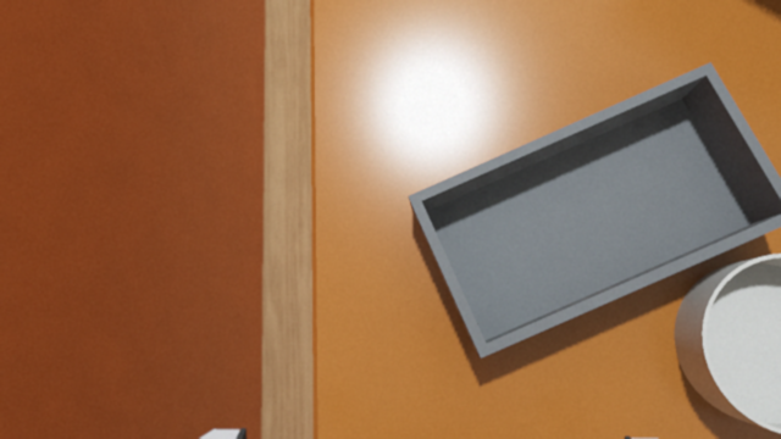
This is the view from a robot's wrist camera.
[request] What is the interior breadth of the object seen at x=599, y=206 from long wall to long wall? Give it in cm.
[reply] 5
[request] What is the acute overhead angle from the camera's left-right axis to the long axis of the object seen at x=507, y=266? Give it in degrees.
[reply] 23
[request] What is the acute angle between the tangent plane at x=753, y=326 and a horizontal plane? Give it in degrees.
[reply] 0
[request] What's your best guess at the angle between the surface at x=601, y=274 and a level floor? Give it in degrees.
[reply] 0
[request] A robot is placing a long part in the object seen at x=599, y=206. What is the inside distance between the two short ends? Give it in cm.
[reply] 9
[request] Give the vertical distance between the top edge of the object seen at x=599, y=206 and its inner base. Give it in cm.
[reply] 2
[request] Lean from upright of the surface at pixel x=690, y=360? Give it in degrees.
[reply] 1
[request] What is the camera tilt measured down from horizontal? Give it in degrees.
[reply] 78
